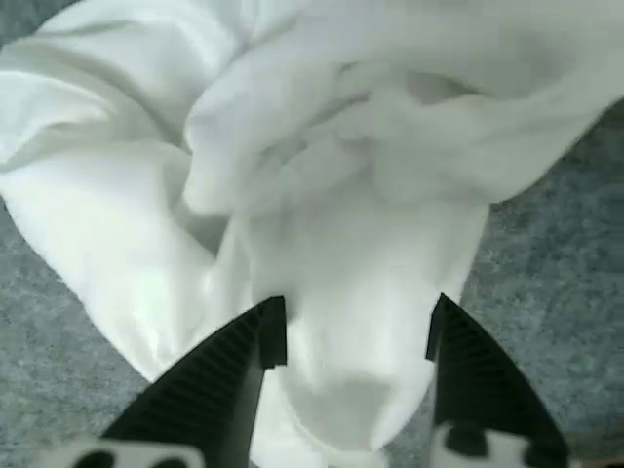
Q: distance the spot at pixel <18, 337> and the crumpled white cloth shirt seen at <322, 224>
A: 13.2 cm
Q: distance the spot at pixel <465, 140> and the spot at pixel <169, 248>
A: 7.7 cm
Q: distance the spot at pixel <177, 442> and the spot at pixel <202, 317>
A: 4.4 cm
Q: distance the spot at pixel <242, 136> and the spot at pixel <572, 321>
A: 14.9 cm
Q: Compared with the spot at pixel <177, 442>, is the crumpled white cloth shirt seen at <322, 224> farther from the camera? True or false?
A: True
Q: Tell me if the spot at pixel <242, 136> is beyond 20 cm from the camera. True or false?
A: False
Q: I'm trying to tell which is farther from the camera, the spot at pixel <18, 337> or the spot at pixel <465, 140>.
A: The spot at pixel <18, 337>
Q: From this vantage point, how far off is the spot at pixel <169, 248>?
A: 11.1 cm
